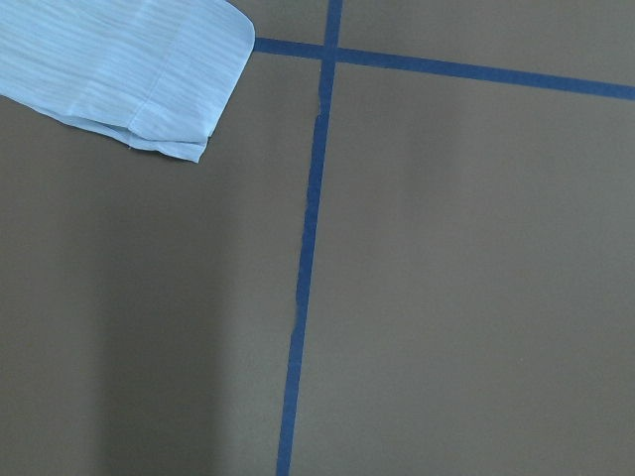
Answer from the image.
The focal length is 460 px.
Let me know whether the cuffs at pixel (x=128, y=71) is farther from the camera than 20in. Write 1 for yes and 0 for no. 0
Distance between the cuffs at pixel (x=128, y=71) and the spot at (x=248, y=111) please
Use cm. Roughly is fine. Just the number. 9
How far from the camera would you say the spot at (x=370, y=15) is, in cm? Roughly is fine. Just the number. 33
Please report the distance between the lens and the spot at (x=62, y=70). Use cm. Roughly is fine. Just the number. 32
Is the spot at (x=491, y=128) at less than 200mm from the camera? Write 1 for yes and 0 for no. 0
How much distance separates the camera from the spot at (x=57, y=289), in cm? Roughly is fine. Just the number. 33
